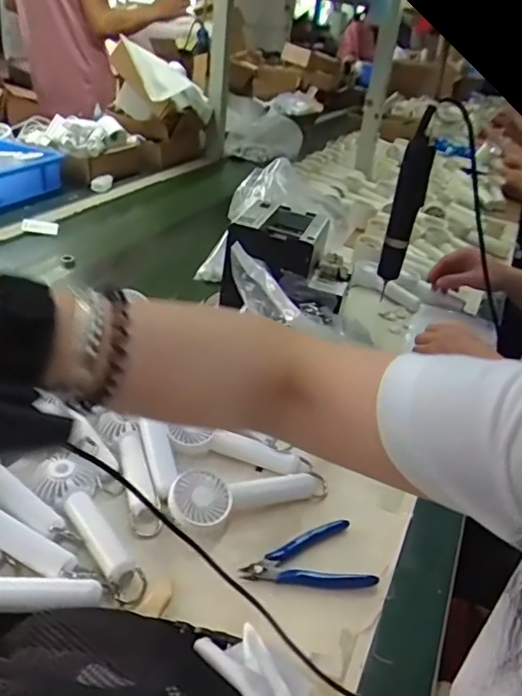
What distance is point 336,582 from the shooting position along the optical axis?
485 mm

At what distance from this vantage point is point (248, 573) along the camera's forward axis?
481 millimetres

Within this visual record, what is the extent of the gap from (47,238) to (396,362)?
0.927 metres

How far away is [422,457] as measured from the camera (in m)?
0.294

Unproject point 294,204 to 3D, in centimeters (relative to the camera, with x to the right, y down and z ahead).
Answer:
(6.2, -26.8, 104.4)

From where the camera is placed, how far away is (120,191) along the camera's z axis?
50.33 inches

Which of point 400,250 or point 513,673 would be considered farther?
point 400,250

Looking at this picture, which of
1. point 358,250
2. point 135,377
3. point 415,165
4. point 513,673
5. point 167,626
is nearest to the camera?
point 513,673

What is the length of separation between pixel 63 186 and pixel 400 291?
756 mm

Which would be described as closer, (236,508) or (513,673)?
(513,673)

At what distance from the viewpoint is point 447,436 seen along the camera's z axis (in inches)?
11.33

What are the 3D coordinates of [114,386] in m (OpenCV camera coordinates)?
(-0.078, 0.021, 0.298)

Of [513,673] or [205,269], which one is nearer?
[513,673]

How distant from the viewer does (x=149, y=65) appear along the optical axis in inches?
52.31

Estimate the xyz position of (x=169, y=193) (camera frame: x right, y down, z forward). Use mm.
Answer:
(-229, -385, 1397)

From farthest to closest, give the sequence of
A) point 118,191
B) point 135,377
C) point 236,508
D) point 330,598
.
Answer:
point 118,191 → point 236,508 → point 330,598 → point 135,377

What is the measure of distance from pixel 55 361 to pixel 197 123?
1.413 meters

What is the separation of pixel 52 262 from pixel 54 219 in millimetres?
226

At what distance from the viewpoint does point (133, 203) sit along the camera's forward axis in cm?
137.6

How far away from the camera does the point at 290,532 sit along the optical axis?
541 millimetres

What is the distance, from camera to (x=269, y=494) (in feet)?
1.778

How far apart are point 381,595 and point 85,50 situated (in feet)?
5.922

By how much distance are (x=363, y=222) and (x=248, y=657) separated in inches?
39.63
